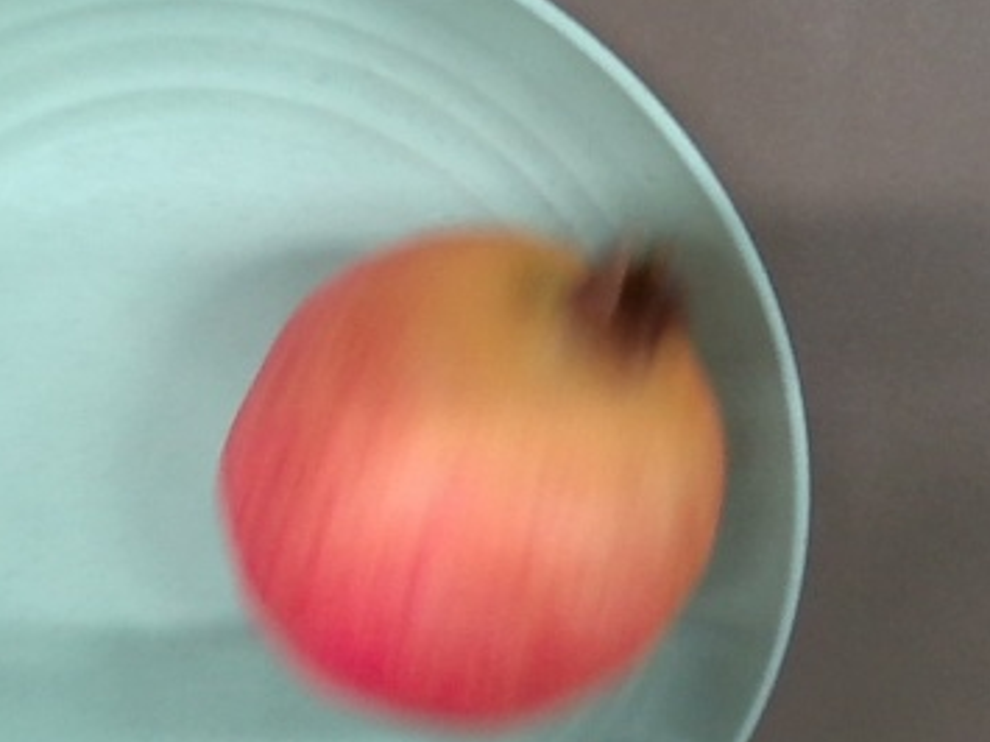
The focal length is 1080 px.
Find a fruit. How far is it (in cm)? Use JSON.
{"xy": [475, 472], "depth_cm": 15.6}
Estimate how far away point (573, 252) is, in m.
0.202
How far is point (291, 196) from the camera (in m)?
0.202
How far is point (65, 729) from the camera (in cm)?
23.1
